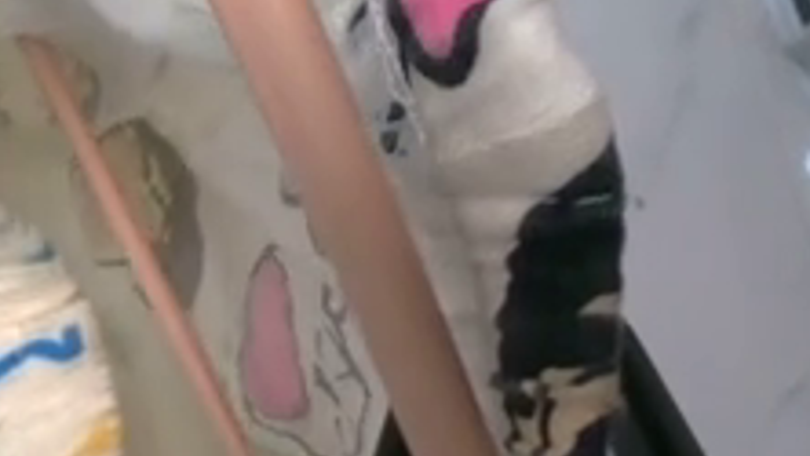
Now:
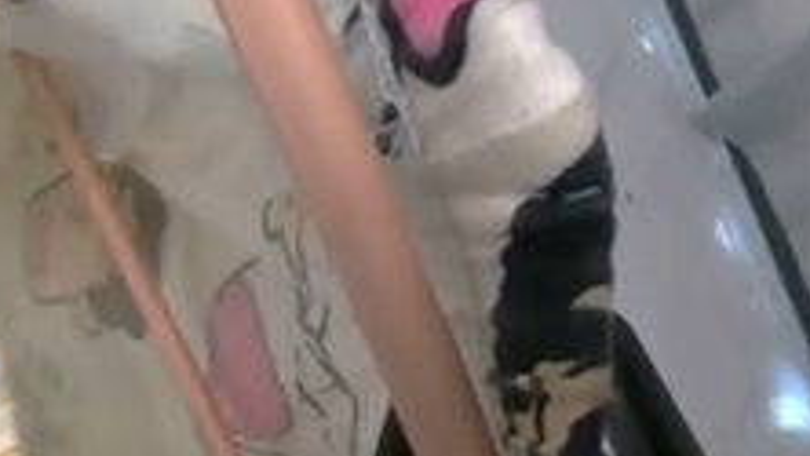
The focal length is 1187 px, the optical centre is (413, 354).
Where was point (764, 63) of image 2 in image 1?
out of view
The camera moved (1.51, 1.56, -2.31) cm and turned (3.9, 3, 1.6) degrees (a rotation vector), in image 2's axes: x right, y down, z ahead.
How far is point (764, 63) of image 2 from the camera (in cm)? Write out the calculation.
Same point in image 1: out of view, so can't triangulate
Depth by eye ≈ 150.2 cm
